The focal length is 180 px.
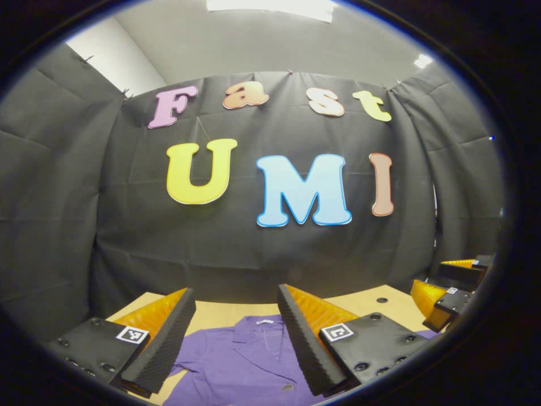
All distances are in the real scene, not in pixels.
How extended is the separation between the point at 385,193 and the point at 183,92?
4.458ft

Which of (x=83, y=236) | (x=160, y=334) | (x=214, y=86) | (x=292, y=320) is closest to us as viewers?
(x=160, y=334)

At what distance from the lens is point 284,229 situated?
725 millimetres

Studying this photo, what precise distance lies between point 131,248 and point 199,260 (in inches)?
15.50

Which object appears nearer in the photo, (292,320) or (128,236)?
(292,320)

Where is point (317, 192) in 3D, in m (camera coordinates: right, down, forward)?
(0.200, -0.050, 0.741)

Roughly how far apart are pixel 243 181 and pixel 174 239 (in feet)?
1.400

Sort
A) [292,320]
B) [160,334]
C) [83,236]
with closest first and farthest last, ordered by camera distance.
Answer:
[160,334] < [292,320] < [83,236]

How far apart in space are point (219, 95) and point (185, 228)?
34.48 inches

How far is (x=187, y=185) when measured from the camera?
753 millimetres

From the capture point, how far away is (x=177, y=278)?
26.52 inches

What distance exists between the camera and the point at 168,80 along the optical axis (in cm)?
160.8

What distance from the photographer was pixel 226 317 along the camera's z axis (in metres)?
0.513

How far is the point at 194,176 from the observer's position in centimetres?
77.1

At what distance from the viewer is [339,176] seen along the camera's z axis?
2.476 feet

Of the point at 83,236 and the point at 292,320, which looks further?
the point at 83,236

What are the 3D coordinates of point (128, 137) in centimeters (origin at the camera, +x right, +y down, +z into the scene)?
(-86.0, -48.9, 79.5)

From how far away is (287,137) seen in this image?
80.0 cm

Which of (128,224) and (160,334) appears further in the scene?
(128,224)

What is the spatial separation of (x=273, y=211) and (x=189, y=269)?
18.37 inches

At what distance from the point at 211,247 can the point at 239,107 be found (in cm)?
81.6

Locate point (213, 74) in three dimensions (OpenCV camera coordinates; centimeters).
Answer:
(-59.9, -187.6, 164.9)

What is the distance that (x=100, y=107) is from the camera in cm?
65.0
